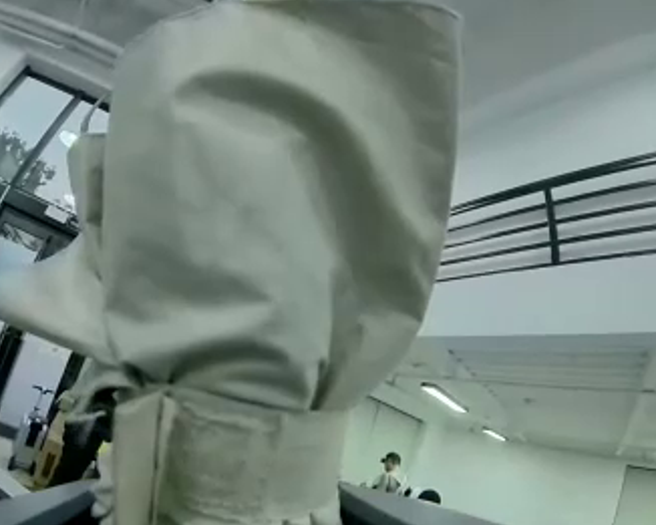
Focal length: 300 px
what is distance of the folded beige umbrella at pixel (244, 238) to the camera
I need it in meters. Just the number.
0.07
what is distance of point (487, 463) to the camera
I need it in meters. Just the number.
4.33
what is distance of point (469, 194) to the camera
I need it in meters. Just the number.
2.92
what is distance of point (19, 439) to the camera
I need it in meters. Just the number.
1.31
